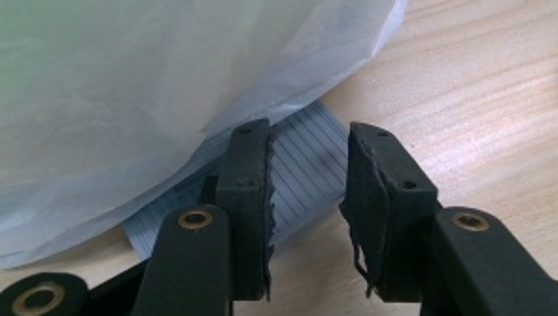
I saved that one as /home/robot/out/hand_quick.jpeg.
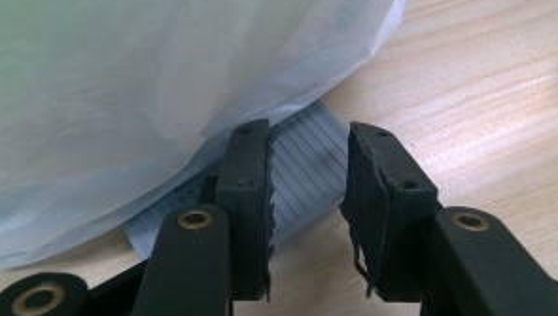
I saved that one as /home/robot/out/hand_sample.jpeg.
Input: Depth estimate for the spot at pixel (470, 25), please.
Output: The camera is 15 centimeters from the spot at pixel (470, 25).
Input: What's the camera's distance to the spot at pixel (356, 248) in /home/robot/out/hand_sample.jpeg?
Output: It's about 11 centimeters away.
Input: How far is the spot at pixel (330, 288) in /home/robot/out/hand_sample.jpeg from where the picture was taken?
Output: About 11 centimeters from the camera.
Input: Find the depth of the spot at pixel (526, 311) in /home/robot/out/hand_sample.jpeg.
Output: 5 centimeters, roughly.
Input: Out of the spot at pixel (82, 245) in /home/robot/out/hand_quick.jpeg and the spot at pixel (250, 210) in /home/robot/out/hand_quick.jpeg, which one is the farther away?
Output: That's the spot at pixel (82, 245) in /home/robot/out/hand_quick.jpeg.
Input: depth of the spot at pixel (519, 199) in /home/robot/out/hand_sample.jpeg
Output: Looks like 12 centimeters.
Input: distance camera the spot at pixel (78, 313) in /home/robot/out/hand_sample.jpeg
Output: Close to 5 centimeters.
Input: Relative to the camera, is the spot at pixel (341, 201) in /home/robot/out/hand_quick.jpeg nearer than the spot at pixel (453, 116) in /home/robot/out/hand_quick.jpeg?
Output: Yes
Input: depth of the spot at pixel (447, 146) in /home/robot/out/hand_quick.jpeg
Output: The depth is 13 centimeters.
